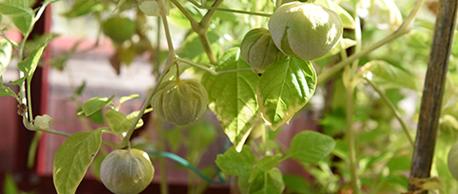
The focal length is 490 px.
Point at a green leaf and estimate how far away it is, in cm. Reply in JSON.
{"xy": [233, 97], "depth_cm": 36.1}
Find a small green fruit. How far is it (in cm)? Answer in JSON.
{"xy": [180, 102], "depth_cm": 32.5}
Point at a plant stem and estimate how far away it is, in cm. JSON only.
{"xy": [210, 68], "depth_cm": 36.1}
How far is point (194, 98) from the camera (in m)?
0.330
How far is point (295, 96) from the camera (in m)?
0.316
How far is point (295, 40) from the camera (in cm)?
28.6
